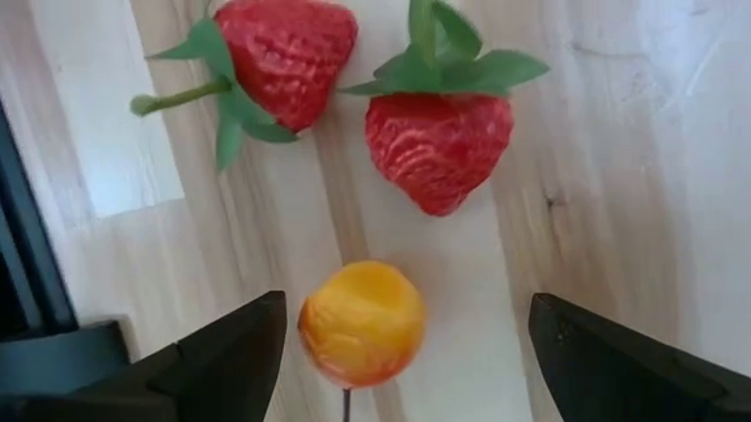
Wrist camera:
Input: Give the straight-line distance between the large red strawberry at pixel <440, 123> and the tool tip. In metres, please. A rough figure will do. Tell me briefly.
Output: Around 0.05 meters to the large red strawberry at pixel <440, 123>.
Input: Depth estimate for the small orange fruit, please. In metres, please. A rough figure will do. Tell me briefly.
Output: Depth: 0.10 meters.
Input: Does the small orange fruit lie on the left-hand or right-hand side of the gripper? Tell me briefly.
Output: My answer: left.
